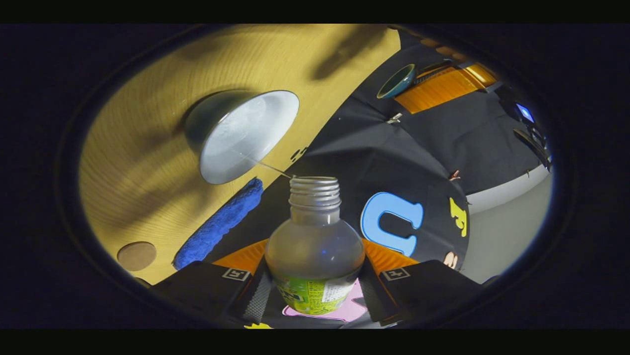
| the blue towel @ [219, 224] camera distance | 0.238 m |
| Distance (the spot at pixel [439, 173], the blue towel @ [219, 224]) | 0.908 m |
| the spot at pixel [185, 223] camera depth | 0.162 m |
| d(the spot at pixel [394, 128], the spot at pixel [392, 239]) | 0.581 m |
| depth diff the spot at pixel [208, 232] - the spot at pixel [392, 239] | -0.262 m |
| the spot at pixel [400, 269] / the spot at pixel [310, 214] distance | 0.067 m |
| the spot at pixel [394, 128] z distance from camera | 0.716 m |
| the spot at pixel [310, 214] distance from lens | 0.092 m |
